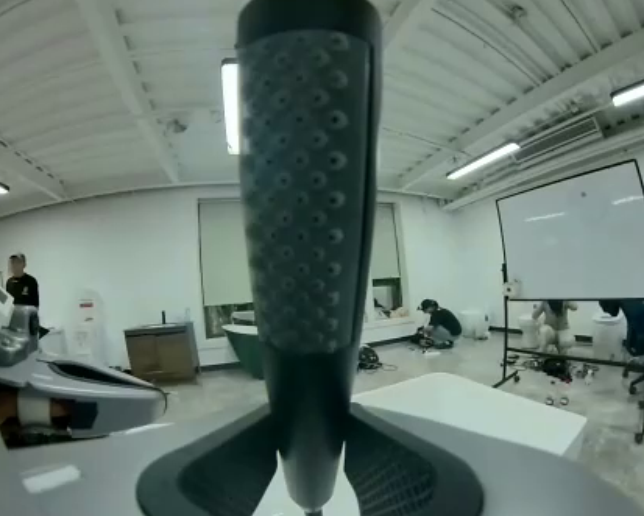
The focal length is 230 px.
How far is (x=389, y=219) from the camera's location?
4.059 metres

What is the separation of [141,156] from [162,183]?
0.502 meters

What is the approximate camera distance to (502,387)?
155.8cm

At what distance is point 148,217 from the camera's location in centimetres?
285.1

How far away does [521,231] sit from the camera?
1.549m

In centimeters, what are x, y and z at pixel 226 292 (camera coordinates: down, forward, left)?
(46.0, 311.0, 132.9)

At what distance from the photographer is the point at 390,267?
3.932 metres

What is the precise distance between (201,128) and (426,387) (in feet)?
9.399

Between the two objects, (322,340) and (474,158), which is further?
(474,158)

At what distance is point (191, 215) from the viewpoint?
9.974 feet

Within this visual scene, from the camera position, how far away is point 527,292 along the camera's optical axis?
4.869 ft

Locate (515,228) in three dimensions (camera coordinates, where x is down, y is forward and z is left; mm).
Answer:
(-278, 1597, -1536)

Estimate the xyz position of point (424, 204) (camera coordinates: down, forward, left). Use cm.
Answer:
(-99.9, 415.4, -187.7)

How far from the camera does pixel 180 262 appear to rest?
290.2cm

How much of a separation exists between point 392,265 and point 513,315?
2.157m

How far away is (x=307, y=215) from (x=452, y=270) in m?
4.703

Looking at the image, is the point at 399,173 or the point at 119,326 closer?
the point at 119,326

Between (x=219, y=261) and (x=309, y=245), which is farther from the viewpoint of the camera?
(x=219, y=261)

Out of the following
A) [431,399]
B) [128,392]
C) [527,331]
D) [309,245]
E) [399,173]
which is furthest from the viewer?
[399,173]

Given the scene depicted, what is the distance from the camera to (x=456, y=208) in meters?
4.068

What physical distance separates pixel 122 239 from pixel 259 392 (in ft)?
9.089

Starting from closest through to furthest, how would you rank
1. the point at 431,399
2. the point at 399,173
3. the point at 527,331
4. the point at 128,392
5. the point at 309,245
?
1. the point at 309,245
2. the point at 128,392
3. the point at 431,399
4. the point at 527,331
5. the point at 399,173

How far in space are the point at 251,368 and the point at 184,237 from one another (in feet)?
6.494
